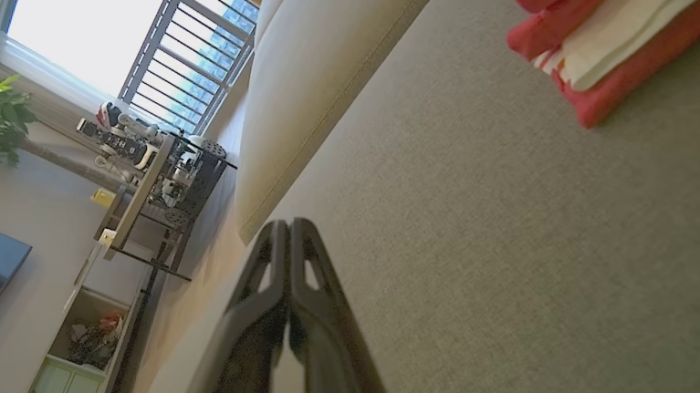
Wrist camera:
### Is the surface at 112,359 farther from the camera than the surface at 692,310, or is it the other way around?
surface at 112,359

### Give me the depth of the surface at 202,237. Measure in centimetres.
257.2

### How much further from the lens than the surface at 485,367 is the surface at 309,113? Measure in centimetres.
50.0

### I'd like the distance from the camera to the surface at 679,366. Measure in centimetres.
14.5

### In this picture, how far from the camera is the surface at 30,243? Measure in centimetres.
272.8

